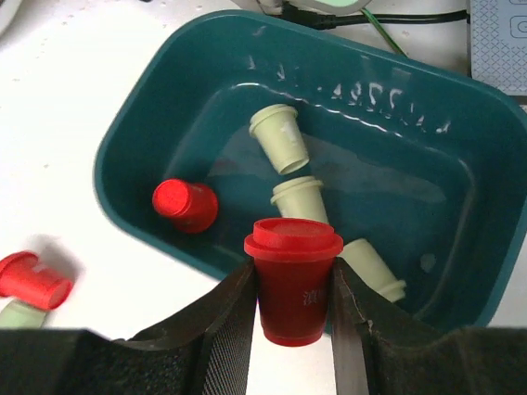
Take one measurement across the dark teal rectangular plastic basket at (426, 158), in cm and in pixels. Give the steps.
Real size ≈ 24.3 cm
Opposite edges: (121, 110), (524, 232)
Apparent size = sqrt((524 - 121)^2 + (232 - 110)^2) = 421 px
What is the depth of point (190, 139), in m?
0.287
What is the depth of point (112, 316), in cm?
26.5
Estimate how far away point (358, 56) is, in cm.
22.2
